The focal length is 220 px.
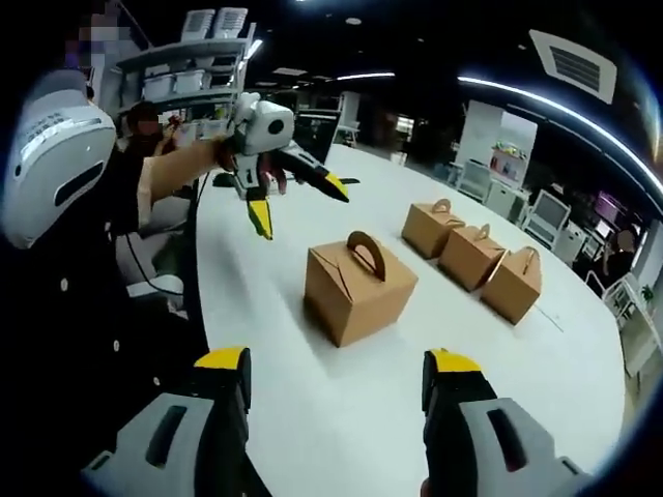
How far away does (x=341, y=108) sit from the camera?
15.633ft

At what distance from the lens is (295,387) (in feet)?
0.626

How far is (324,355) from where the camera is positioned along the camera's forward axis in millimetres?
230

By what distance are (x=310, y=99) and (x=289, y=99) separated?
0.587 m

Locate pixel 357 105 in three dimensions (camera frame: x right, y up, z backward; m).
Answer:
(0.546, 3.732, -4.695)

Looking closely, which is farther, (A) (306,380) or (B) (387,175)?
(B) (387,175)

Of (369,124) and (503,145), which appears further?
(369,124)

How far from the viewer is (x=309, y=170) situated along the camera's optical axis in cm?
29.8

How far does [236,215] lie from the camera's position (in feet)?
1.535

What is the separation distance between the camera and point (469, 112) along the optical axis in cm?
379.4

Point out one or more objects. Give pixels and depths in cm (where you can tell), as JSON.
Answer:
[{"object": "carry handle", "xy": [376, 259], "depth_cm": 23.0}, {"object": "white table", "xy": [538, 393]}]

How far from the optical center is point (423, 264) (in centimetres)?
40.9

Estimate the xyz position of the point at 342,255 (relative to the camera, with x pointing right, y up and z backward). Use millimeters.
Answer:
(7, -6, -253)

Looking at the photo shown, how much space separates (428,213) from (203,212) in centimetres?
51.9

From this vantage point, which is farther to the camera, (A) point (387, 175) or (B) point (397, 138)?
(B) point (397, 138)

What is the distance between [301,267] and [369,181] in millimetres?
612

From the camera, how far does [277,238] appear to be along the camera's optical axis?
412mm

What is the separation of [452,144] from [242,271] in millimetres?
5491
